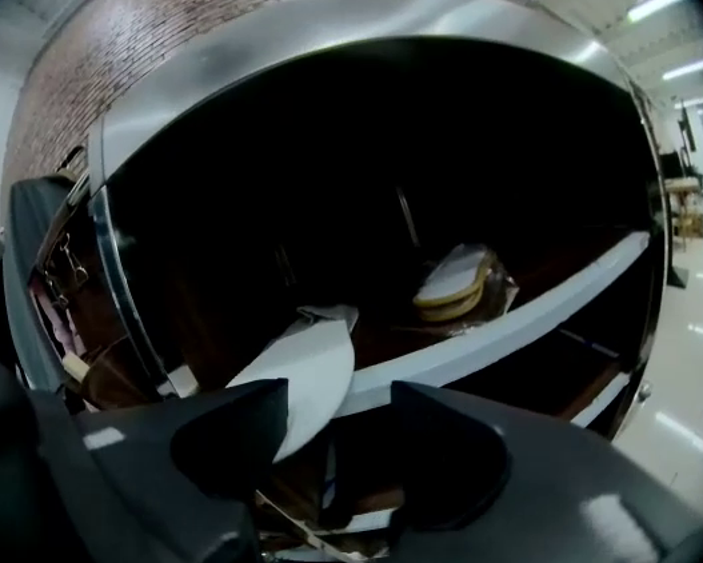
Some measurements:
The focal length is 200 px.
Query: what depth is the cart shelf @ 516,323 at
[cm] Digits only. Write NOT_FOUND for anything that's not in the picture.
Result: 15
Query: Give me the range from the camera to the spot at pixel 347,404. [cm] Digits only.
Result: 14
